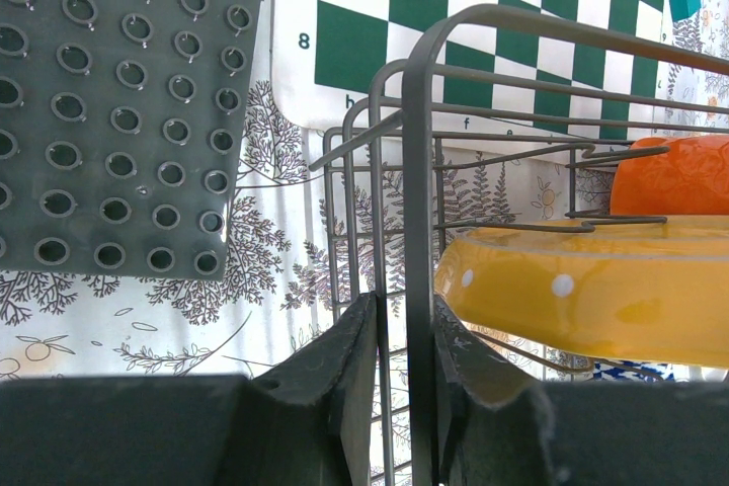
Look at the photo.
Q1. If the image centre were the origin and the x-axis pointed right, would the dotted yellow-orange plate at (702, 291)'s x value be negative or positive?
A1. positive

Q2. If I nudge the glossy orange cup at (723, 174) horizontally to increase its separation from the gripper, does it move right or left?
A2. right

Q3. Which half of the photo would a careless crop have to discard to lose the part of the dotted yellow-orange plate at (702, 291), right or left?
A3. right

